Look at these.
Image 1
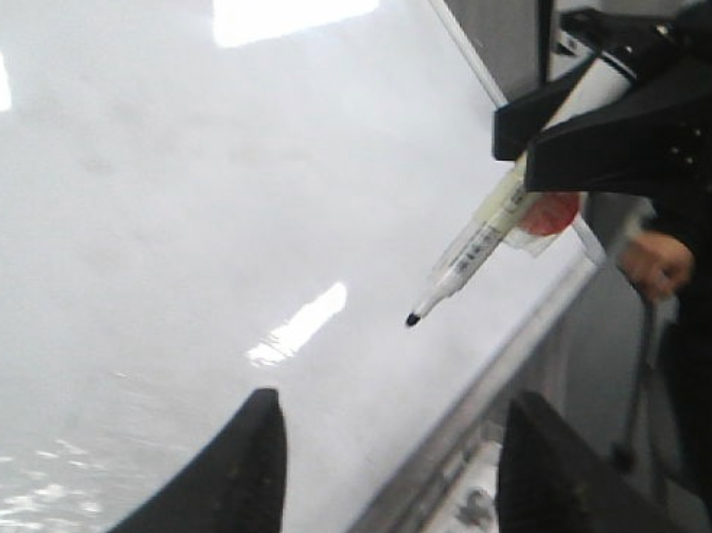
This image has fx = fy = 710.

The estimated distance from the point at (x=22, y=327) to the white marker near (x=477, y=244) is one hundred ninety-five millimetres.
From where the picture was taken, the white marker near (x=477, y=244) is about two hundred seventy-nine millimetres away.
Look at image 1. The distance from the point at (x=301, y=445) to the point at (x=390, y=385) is seventy-eight millimetres.
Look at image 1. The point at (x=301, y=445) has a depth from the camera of three hundred eighty-two millimetres.
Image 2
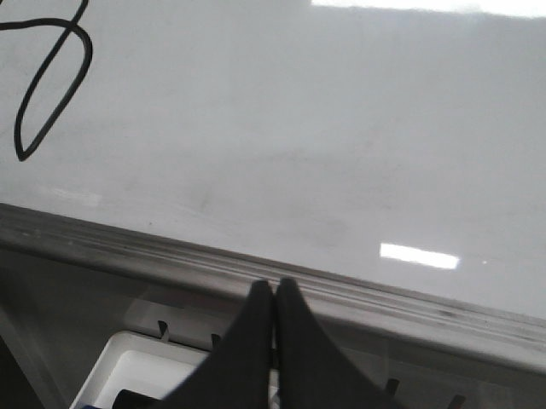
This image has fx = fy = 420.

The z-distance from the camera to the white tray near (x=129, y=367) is three hundred ten millimetres.
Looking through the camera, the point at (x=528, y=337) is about one hundred sixty millimetres away.
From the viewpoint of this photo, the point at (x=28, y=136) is two hundred seven millimetres away.
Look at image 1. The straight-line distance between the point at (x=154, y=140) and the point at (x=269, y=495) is three hundred twenty-five millimetres.
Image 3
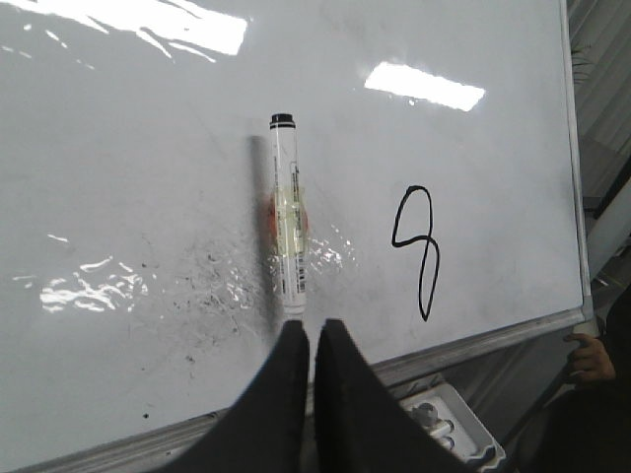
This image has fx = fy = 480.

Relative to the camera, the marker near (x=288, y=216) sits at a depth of two hundred ninety-four millimetres.
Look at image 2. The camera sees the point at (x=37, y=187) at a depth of two hundred four millimetres.
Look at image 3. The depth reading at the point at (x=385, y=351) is three hundred seventy-four millimetres.
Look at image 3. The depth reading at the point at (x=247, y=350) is two hundred ninety-one millimetres.
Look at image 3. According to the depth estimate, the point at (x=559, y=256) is five hundred ninety-five millimetres from the camera.
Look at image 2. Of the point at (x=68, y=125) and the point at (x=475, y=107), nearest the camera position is the point at (x=475, y=107).
